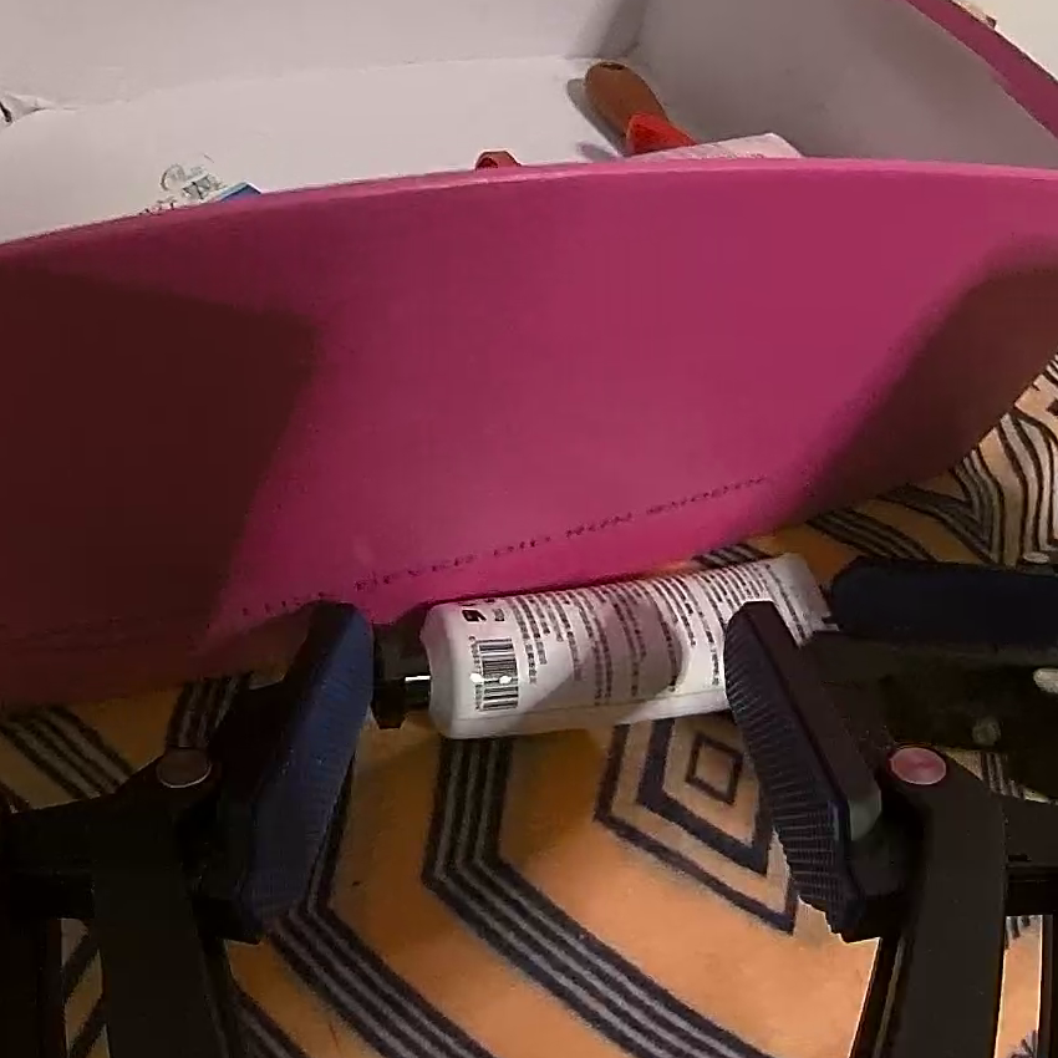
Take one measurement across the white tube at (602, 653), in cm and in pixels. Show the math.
Real span ≈ 2.5 cm
Edges: (591, 588), (616, 724)
Apparent span = √((616 - 591)² + (724 - 588)²) = 138 px
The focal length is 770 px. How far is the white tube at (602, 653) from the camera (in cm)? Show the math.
Depth = focal length · real span / apparent span = 770 · 2.5 / 138 = 13.9 cm
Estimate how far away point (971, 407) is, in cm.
16.9
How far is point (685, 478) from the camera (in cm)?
13.3
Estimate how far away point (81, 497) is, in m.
0.079
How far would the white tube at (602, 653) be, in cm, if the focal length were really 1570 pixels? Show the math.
Depth = focal length · real span / apparent span = 1570 · 2.5 / 138 = 28.4 cm
